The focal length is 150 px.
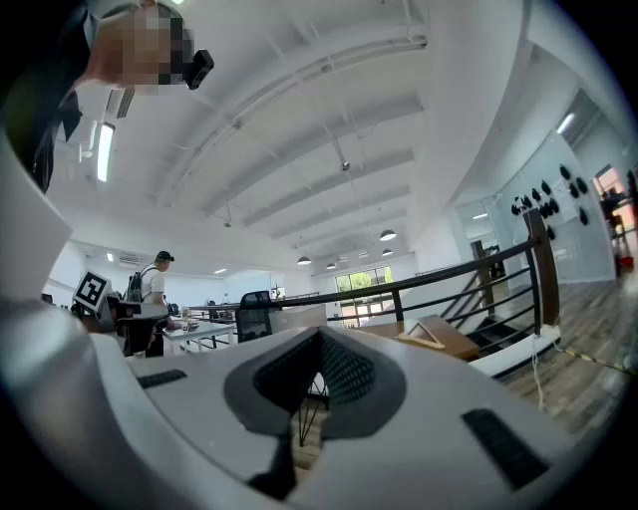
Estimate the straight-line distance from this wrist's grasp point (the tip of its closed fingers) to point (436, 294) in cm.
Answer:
291.3

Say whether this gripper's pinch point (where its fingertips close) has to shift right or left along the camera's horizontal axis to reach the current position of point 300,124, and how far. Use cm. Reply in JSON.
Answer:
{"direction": "left", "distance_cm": 29.0}

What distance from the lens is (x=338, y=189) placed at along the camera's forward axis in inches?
163.85

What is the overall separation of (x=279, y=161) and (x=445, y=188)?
3.360m

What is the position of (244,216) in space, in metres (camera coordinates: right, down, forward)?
(-2.502, -1.227, 4.777)

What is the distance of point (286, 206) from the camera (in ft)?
14.382

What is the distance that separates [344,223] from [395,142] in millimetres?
3636

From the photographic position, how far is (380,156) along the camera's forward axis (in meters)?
3.115

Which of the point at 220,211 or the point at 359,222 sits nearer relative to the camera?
the point at 220,211

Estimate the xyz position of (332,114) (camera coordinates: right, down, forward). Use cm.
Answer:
(24.7, -233.6, 199.1)

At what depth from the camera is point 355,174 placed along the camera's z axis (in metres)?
3.553

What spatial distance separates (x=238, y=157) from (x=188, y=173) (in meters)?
1.102

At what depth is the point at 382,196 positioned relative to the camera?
182.90 inches

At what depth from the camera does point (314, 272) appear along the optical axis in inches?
267.68

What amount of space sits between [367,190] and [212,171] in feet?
13.795

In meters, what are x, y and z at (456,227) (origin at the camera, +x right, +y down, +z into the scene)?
(3.393, -0.610, 2.890)

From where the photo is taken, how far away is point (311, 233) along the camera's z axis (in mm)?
6370

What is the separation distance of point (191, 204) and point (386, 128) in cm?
508.4

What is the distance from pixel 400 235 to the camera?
6318 millimetres

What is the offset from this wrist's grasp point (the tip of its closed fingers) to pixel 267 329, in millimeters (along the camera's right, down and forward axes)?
(-489, 710, 1246)

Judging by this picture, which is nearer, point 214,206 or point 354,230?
point 214,206

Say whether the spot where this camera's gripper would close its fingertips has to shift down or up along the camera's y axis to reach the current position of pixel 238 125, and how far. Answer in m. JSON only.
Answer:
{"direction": "up", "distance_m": 1.978}

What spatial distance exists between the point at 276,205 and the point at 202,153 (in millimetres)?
2735

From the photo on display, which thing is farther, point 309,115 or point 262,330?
point 309,115

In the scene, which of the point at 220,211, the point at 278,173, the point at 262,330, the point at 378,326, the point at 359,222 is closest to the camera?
the point at 378,326

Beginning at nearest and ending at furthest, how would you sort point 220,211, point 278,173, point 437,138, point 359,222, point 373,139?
point 437,138 → point 373,139 → point 278,173 → point 220,211 → point 359,222

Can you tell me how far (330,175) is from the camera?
12.010 ft
